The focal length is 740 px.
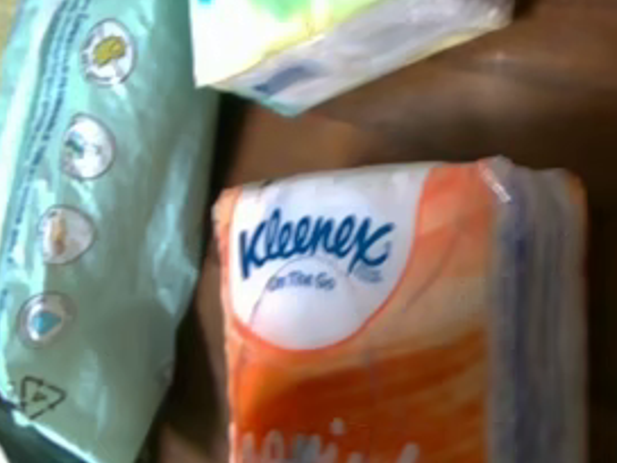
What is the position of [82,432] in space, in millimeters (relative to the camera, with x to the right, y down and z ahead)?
(-46, 41, 154)

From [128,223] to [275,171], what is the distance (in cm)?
3.2

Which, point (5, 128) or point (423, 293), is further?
point (5, 128)

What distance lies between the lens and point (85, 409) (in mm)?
156

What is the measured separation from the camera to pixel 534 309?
0.091 metres

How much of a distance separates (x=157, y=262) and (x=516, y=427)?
95mm

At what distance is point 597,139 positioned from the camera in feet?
0.344

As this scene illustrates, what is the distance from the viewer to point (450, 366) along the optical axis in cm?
8.8

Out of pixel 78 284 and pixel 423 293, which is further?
pixel 78 284

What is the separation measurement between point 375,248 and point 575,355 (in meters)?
0.031

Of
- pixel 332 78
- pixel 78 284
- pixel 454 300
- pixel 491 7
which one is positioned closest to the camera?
pixel 454 300

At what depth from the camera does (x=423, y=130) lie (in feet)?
0.418

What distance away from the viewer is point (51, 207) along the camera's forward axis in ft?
0.491

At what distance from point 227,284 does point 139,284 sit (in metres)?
0.052

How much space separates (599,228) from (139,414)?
106mm

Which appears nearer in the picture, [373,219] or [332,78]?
[373,219]

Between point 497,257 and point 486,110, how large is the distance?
0.039m

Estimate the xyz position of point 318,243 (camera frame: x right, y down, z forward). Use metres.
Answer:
(0.002, 0.002, 0.101)

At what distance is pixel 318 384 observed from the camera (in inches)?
3.82

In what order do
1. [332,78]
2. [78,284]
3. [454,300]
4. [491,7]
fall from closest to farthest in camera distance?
[454,300] < [491,7] < [332,78] < [78,284]

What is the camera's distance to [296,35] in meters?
0.113

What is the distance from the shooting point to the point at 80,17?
148 millimetres

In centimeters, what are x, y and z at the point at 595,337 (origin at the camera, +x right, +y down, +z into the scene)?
(4.2, 1.5, 10.4)
